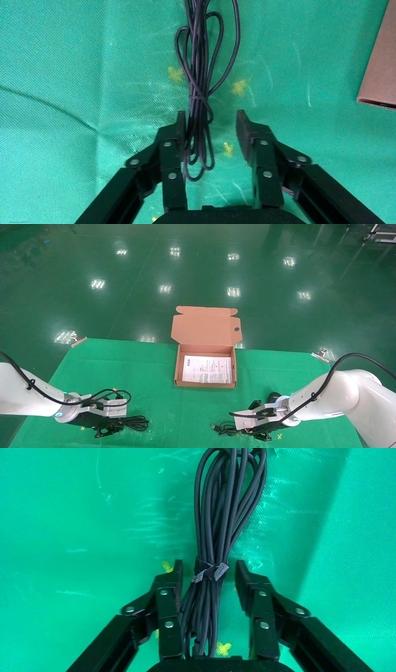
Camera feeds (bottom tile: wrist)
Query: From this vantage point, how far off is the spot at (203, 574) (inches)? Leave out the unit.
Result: 5.8
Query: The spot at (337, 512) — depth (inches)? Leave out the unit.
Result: 6.0
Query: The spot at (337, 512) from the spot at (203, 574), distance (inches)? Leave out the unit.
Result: 4.4
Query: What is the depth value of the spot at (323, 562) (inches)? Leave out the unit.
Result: 6.4
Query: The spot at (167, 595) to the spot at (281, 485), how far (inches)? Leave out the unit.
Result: 4.6
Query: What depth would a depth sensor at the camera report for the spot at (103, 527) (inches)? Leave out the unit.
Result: 6.8
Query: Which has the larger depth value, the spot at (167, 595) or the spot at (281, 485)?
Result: spot at (281, 485)
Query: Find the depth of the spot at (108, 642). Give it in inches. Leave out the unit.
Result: 3.3
